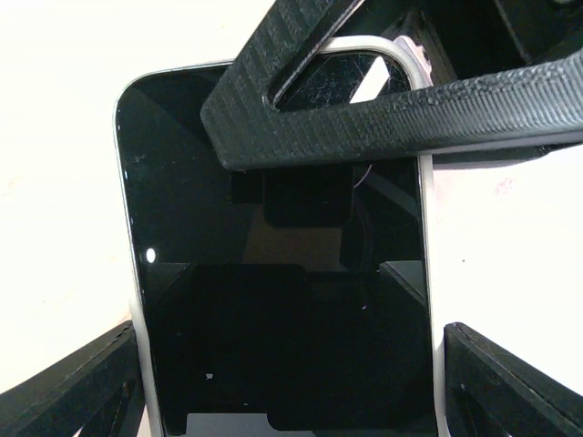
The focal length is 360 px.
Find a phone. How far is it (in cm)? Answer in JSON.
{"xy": [301, 348], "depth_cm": 9.1}
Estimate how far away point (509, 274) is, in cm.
56.6
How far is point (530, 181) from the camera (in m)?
0.608
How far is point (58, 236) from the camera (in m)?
0.230
